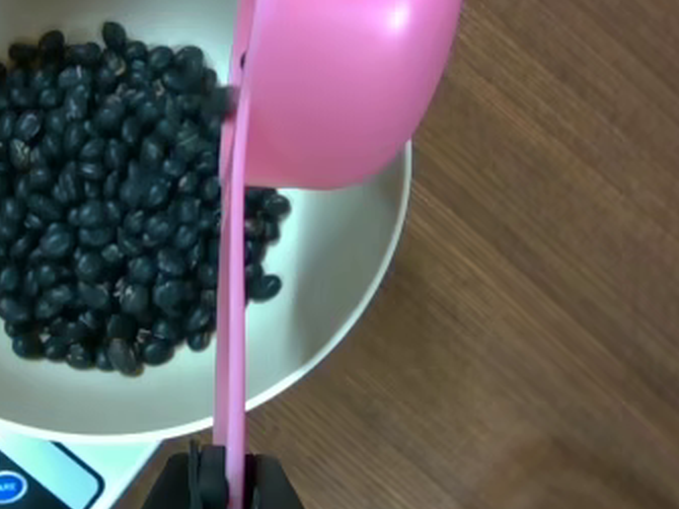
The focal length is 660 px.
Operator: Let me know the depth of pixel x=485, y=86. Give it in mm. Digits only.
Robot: 330
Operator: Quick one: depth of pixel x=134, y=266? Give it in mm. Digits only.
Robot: 209
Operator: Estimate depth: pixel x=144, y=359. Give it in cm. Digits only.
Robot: 21.4
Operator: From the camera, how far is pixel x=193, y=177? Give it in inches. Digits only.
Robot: 8.7
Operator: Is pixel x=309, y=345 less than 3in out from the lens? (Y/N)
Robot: N
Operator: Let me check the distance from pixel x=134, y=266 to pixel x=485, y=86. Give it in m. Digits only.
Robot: 0.200
